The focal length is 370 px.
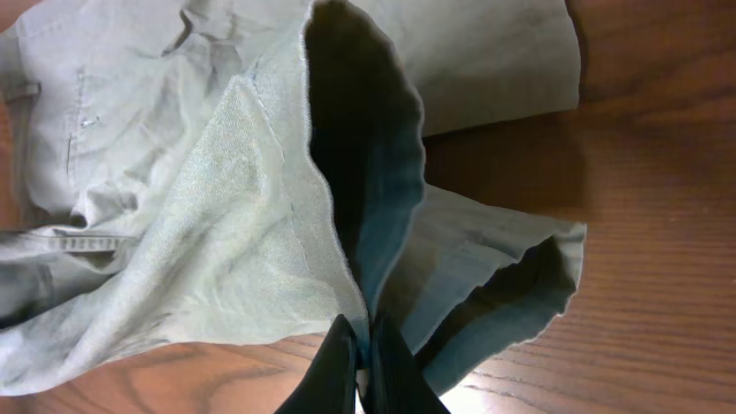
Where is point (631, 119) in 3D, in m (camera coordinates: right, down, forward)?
(0.153, -0.050, 0.212)

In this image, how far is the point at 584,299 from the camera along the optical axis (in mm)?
216

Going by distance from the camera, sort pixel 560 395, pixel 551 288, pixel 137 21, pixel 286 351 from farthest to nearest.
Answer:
pixel 137 21 > pixel 286 351 > pixel 560 395 > pixel 551 288

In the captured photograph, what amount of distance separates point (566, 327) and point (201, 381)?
0.286 meters

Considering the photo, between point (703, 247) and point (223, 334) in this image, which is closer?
point (703, 247)

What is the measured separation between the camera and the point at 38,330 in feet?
1.083

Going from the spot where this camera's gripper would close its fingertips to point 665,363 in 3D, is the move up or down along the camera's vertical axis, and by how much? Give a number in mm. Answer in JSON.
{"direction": "down", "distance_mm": 51}

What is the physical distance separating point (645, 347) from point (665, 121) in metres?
0.126

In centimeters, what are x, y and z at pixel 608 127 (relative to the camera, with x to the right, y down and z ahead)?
(14.3, -4.6, 21.6)

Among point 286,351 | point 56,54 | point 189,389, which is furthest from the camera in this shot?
point 56,54

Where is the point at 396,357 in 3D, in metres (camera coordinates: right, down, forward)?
(0.006, 0.028, 0.070)

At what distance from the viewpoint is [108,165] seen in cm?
34.7

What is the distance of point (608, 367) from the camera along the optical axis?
0.688 ft

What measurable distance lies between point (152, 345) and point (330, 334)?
318 millimetres

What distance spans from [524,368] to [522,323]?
0.061m

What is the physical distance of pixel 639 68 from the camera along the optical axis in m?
0.212

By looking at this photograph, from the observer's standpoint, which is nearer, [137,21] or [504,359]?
[504,359]

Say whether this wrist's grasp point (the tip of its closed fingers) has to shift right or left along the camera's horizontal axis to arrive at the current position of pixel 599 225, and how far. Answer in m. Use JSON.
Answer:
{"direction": "right", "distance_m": 0.137}

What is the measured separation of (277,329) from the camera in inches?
10.98

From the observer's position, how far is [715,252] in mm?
195

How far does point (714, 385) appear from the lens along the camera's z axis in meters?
0.193

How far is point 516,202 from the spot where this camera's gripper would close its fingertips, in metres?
0.171

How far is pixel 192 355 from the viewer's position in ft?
1.053

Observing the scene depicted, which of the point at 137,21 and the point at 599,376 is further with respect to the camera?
the point at 137,21

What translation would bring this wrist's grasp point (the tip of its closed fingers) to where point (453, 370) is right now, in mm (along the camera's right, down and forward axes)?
(42, 43, 79)

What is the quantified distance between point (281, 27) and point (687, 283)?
321mm

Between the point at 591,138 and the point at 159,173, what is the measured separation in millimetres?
331
